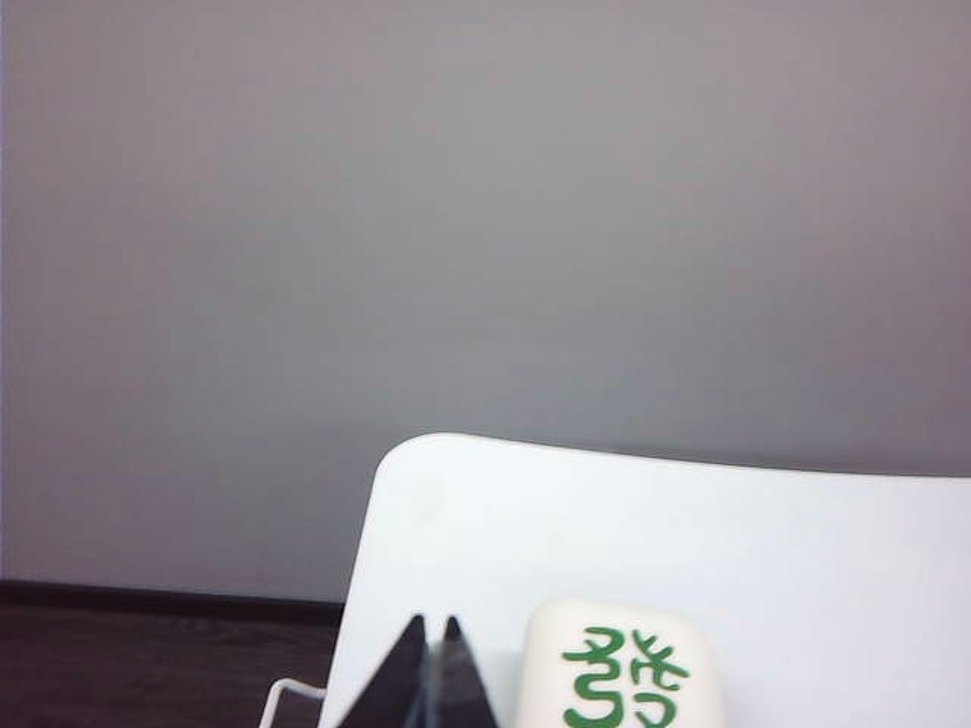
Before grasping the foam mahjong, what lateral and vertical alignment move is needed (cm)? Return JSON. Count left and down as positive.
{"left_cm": -5.8, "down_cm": 16.4}
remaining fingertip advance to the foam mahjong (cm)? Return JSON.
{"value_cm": 11.8}
